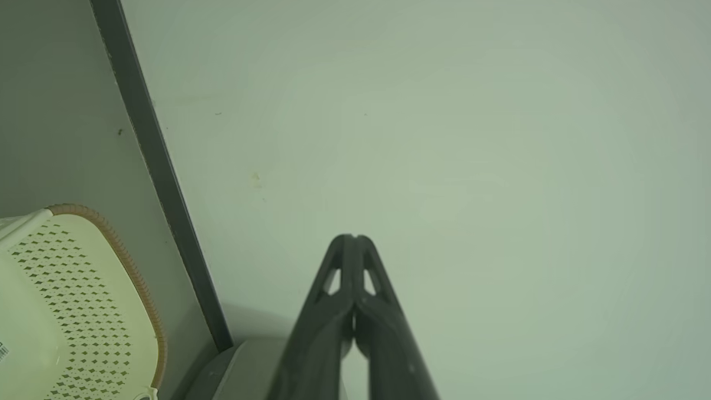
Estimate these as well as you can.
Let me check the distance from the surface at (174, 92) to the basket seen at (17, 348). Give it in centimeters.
44.8 centimeters

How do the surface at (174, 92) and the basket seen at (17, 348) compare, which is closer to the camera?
the basket seen at (17, 348)

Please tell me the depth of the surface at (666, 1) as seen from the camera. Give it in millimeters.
533 millimeters

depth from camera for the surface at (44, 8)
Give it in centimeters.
55.0 centimeters

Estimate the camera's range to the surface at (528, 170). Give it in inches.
25.3 inches

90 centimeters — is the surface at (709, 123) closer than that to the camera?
yes

